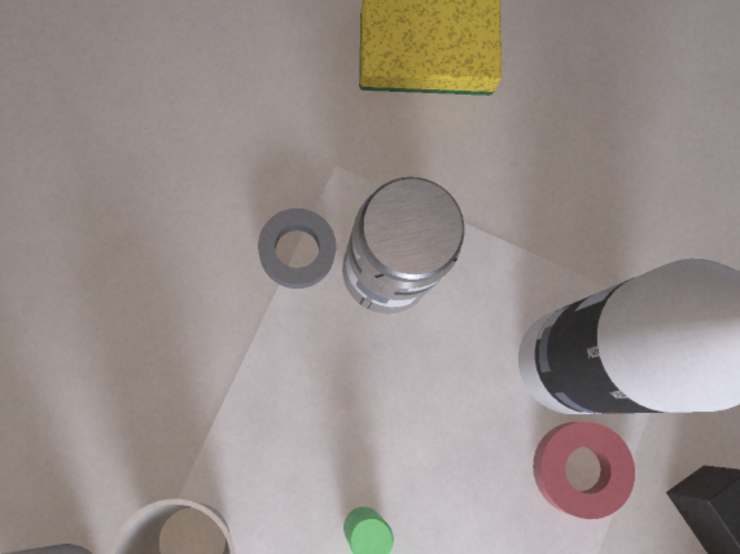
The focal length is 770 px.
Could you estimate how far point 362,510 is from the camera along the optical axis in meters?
0.516

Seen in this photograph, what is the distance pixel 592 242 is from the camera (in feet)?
1.939

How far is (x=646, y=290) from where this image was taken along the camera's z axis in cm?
38.5

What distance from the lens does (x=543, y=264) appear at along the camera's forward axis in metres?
0.583

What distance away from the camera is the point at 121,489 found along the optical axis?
526 mm

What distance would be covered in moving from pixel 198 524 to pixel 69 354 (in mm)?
152

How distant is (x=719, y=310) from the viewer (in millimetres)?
342

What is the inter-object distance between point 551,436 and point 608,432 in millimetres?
40

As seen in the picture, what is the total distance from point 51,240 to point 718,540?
508 mm

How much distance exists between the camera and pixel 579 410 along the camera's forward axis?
0.517 metres

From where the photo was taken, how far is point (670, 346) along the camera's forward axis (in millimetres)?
363

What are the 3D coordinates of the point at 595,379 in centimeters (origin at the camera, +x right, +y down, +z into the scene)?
(12.6, 5.8, 43.8)

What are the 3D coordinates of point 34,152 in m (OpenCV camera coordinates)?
(-0.250, -0.093, 0.563)

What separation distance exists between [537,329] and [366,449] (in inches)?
5.78
